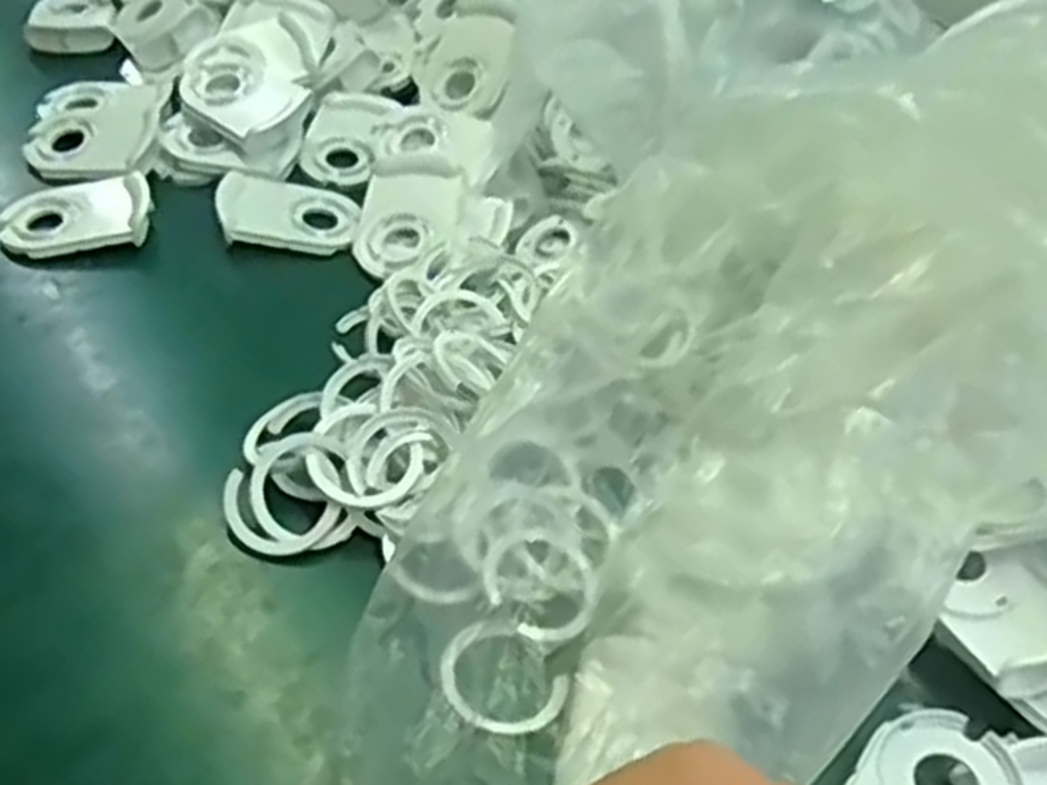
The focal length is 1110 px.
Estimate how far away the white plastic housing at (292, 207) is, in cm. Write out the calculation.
Opposite edges: (214, 203), (354, 231)
Actual size: about 8.3 cm
Size in pixels = sqrt((354 - 214)^2 + (231 - 203)^2) = 143 px
Distance from the camera = focal length * actual size / size in pixels = 1110 * 8.3 / 143 = 64.4 cm
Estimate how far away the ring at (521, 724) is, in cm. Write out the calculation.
Opposite edges: (453, 636), (548, 725)
Actual size: about 5.2 cm
Size in pixels = sqrt((548 - 453)^2 + (725 - 636)^2) = 130 px
Distance from the camera = focal length * actual size / size in pixels = 1110 * 5.2 / 130 = 44.4 cm
